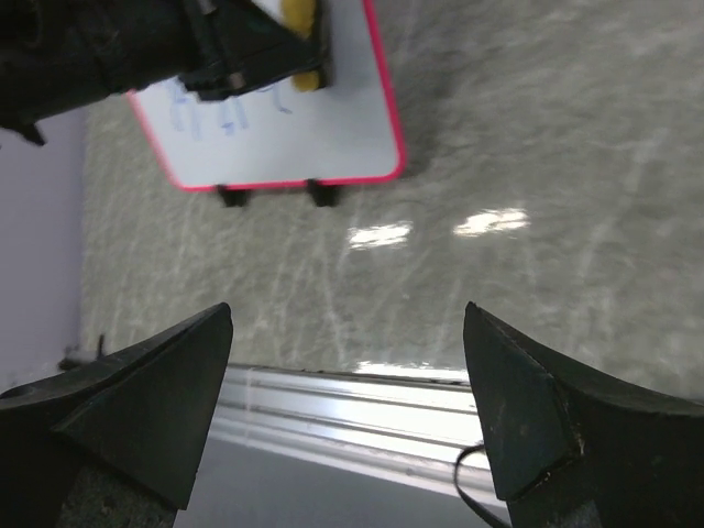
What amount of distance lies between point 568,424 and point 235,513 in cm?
55.8

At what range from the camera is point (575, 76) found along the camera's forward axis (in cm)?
33.0

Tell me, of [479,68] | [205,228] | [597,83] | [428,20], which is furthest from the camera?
[205,228]

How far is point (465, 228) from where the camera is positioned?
14.73 inches

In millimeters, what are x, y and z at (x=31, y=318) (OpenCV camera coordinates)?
(-586, 101, 760)

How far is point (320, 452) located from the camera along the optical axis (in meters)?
0.448

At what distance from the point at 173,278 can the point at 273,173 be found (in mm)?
273

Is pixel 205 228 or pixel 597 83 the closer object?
pixel 597 83

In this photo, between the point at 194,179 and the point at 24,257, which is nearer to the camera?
the point at 194,179

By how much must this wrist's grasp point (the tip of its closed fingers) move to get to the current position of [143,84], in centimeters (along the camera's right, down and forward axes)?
(-13.0, -12.9, 11.8)

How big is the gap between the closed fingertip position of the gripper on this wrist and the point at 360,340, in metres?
0.288

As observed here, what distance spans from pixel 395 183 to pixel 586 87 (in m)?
0.175

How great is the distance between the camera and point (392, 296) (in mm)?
412

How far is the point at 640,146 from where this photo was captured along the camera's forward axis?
30.3 centimetres

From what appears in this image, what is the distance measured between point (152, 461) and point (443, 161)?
0.346 metres

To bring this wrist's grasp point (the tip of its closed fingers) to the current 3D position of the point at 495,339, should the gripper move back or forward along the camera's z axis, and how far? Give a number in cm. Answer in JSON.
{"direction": "back", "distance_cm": 3.8}

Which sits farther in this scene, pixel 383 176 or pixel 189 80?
pixel 383 176

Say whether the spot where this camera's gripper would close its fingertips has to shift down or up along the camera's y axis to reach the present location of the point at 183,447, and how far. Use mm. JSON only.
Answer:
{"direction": "down", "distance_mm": 29}

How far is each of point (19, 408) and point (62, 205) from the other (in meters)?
0.913

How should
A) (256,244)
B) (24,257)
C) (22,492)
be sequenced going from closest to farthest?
(22,492)
(256,244)
(24,257)

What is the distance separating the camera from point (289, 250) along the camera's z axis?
0.492 metres

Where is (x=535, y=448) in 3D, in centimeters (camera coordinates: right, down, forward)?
(3.5, 3.7, 8.6)

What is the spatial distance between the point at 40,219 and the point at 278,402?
616 millimetres

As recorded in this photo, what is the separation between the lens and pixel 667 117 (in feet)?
0.968

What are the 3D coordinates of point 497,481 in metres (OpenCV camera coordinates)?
(0.035, 0.056, 0.110)

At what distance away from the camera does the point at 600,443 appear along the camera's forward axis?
63 mm

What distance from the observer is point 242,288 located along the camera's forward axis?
1.752 feet
